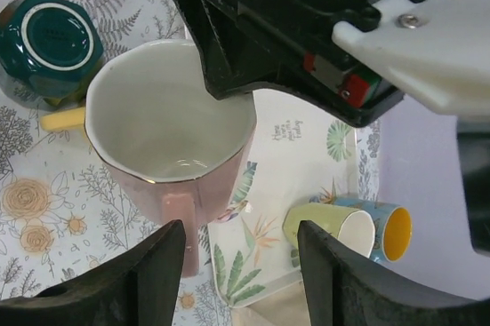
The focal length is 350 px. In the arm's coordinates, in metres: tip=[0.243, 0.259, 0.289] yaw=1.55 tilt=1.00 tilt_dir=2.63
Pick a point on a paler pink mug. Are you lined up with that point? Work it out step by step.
Paler pink mug: pixel (172, 144)
Going straight down, the gripper lands at: (88, 195)
Gap right in the image ≈ 0.010 m
Gap up in the image ≈ 0.042 m
Image right, in the arm's axes = (cos(yaw), sin(yaw)) = (cos(1.55), sin(1.55)) = (0.021, 1.000)
Image up, in the arm's axes = (-sin(yaw), cos(yaw)) = (-1.000, 0.021)
Move = gap right · image right + gap up · image up = 0.010 · (0.021, 1.000) + 0.042 · (-1.000, 0.021) = (-0.042, 0.011) m
New position = tip + move = (0.243, 0.259) + (-0.042, 0.011) = (0.201, 0.270) m
Length of the move = √((-0.042)² + 0.011²) = 0.043 m
Lined up (within 0.02 m)? 0.043 ≥ 0.02, so no
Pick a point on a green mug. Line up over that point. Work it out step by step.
Green mug: pixel (42, 47)
Going straight down, the gripper lands at: (88, 195)
Gap right in the image ≈ -0.054 m
Gap up in the image ≈ 0.113 m
Image right, in the arm's axes = (cos(yaw), sin(yaw)) = (cos(1.55), sin(1.55)) = (0.021, 1.000)
Image up, in the arm's axes = (-sin(yaw), cos(yaw)) = (-1.000, 0.021)
Move = gap right · image right + gap up · image up = -0.054 · (0.021, 1.000) + 0.113 · (-1.000, 0.021) = (-0.114, -0.052) m
New position = tip + move = (0.243, 0.259) + (-0.114, -0.052) = (0.129, 0.207) m
Length of the move = √((-0.114)² + (-0.052)²) = 0.125 m
Lined up already (within 0.02 m)? 0.125 ≥ 0.02, so no
